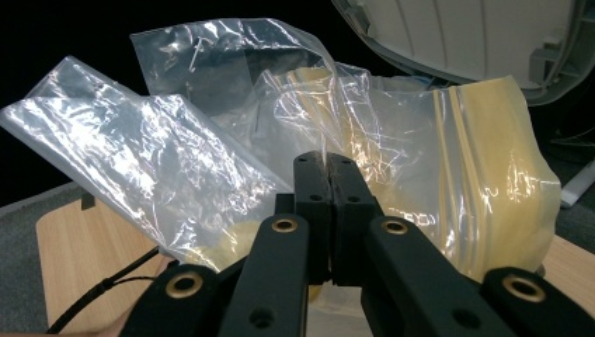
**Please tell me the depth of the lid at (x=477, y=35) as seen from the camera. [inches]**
7.8 in

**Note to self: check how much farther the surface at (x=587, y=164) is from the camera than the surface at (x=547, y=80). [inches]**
51.7 in

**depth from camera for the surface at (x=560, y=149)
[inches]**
63.0 in

